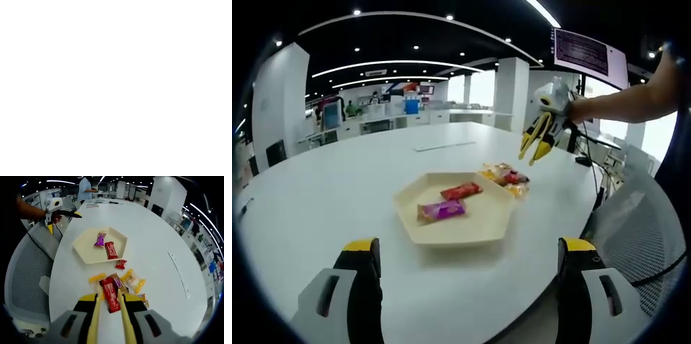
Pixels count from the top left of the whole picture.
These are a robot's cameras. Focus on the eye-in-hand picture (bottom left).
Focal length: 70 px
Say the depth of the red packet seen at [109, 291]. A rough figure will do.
Approx. 176mm
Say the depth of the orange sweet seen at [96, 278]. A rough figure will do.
Approx. 215mm
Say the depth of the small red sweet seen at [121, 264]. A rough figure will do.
Approx. 240mm
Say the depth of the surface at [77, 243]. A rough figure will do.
Approx. 267mm
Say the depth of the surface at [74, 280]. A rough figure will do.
Approx. 208mm
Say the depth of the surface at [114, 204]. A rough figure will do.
Approx. 805mm
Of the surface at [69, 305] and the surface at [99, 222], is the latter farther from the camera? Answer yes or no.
Yes
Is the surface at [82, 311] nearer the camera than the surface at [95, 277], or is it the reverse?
The surface at [82, 311]
